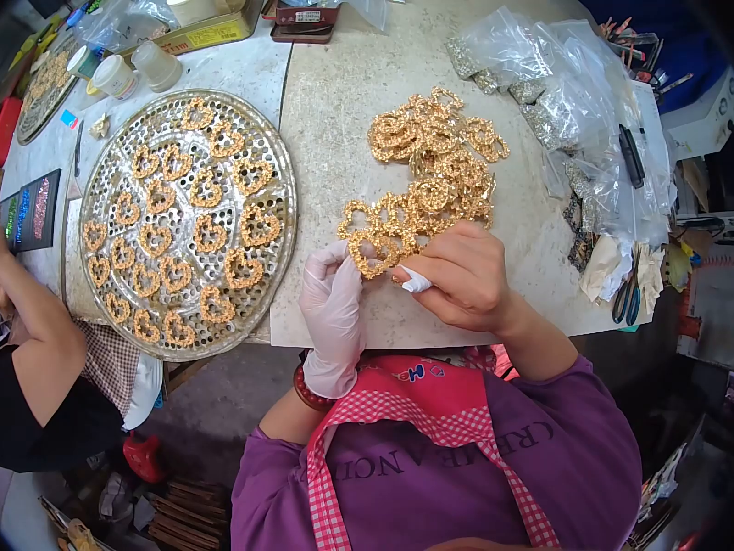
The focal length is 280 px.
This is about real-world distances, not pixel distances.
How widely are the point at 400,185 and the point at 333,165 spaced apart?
3.19 inches

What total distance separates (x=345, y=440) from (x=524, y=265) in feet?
1.03

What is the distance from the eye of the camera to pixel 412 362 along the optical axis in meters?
0.34

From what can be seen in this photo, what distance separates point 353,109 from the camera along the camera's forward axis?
0.31 metres

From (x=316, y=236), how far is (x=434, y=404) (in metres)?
0.23

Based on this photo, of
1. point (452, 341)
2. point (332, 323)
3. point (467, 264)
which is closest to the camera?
point (467, 264)

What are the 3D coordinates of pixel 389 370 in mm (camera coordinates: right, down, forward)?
(30, 121, 348)

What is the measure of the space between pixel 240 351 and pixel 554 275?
3.658 ft

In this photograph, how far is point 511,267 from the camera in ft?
1.13

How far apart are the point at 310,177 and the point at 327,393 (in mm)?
243

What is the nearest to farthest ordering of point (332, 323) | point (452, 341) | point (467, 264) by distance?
point (467, 264) → point (332, 323) → point (452, 341)

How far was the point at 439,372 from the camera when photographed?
30.6cm

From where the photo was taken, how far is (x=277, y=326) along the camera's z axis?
0.32 meters

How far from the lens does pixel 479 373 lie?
0.29m

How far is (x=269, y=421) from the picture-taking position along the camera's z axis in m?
0.35

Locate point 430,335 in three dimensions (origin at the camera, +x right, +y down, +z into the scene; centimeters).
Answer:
(7.9, 7.3, 33.7)

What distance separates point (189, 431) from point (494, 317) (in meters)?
1.48

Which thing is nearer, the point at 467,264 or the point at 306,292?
the point at 467,264

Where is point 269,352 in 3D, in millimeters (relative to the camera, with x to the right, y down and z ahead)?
(-401, 320, 1092)

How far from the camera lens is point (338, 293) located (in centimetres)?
25.5

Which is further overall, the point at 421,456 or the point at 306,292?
the point at 306,292

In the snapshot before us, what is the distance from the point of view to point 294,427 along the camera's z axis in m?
0.33

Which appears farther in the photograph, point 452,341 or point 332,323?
point 452,341
